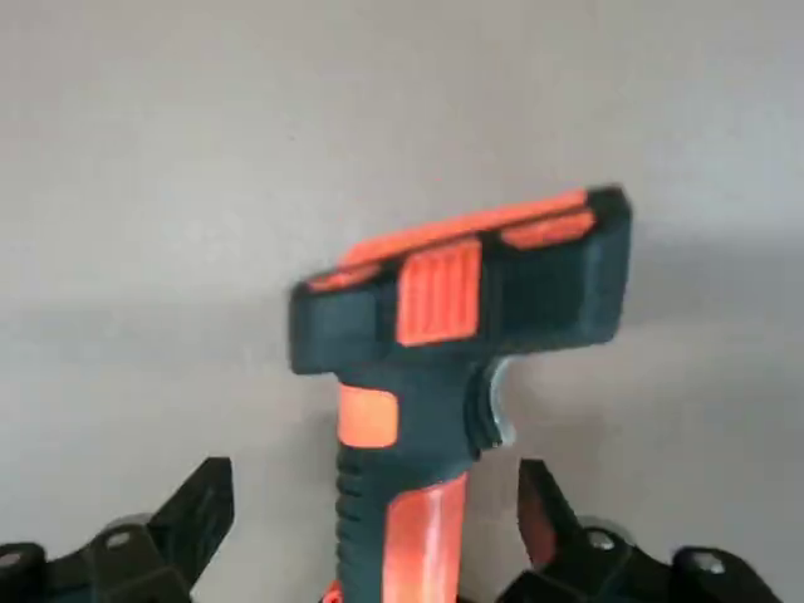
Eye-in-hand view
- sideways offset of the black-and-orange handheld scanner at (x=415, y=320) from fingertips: 11 mm right.
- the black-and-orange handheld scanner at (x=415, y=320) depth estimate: 127 mm.
